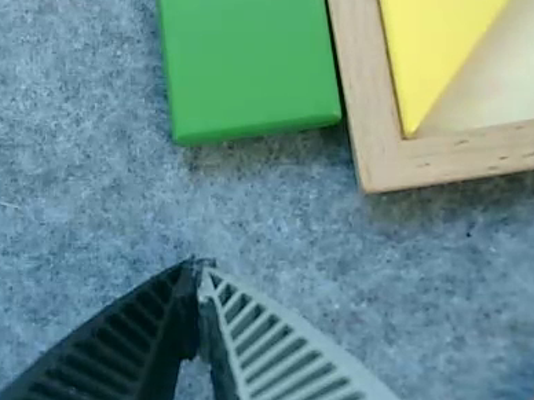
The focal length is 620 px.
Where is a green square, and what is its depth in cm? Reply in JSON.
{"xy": [249, 52], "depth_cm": 12.3}
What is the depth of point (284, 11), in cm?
12.3
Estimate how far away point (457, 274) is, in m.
0.124
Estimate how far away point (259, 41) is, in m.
0.123
